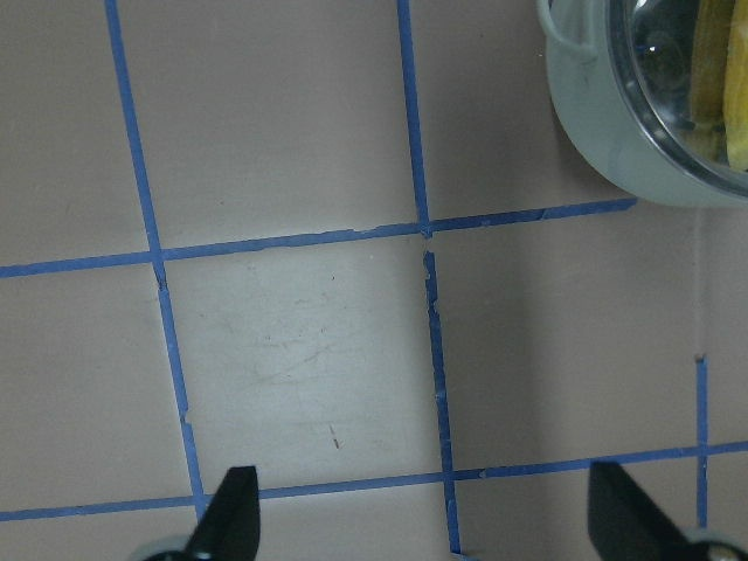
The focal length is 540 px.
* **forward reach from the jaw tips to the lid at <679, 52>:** 264 mm
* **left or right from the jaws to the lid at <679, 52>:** Right
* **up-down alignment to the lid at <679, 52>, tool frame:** Up by 203 mm
